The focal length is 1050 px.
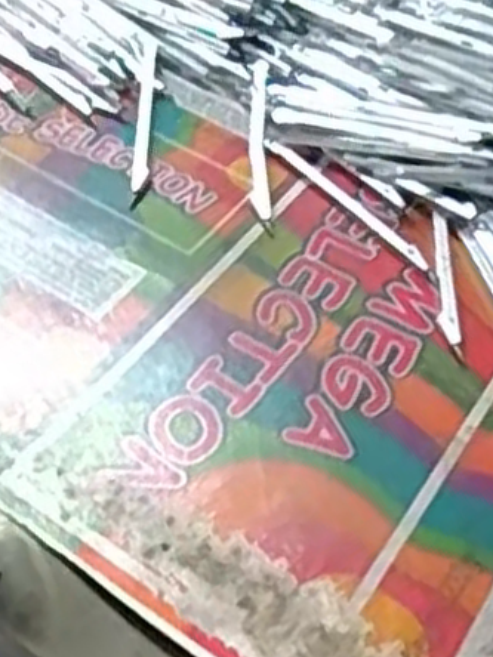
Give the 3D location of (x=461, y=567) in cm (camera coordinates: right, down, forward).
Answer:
(6.3, 6.9, 31.4)

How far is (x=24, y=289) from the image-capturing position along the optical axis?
368mm

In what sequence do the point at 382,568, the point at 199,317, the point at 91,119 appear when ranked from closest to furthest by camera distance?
1. the point at 382,568
2. the point at 199,317
3. the point at 91,119

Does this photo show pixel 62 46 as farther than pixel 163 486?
Yes

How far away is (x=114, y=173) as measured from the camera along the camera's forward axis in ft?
1.336

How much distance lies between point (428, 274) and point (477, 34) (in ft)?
0.376

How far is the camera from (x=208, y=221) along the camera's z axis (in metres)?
0.400

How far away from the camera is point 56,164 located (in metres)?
0.413

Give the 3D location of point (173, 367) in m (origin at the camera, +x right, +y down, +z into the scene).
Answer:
(-0.024, 0.013, 0.353)

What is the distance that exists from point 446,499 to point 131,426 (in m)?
0.101

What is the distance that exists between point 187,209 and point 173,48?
0.094 metres

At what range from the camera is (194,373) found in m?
0.351

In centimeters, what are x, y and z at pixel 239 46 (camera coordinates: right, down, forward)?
(-0.3, -12.4, 45.1)

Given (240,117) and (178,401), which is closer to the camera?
(178,401)

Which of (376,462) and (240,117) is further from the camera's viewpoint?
(240,117)

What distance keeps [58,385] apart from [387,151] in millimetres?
163

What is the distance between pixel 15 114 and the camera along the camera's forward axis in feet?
1.404

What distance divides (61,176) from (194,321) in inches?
3.52

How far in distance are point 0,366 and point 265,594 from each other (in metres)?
0.113

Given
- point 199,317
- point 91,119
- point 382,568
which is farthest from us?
point 91,119

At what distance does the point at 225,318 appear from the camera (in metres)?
0.368

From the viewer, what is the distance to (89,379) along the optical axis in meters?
0.345

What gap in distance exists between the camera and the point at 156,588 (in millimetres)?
299
